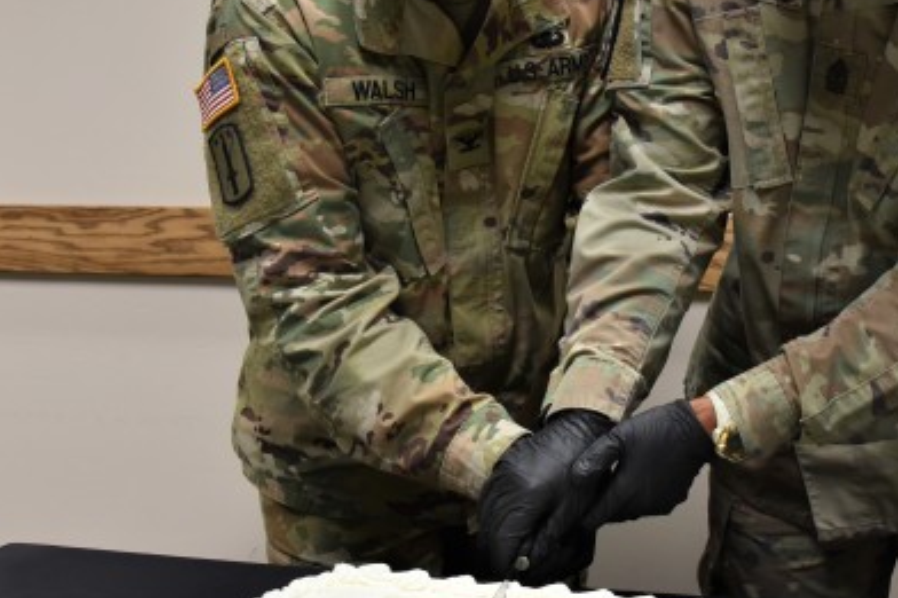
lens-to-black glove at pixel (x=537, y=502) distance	175 cm
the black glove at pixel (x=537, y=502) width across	10 cm
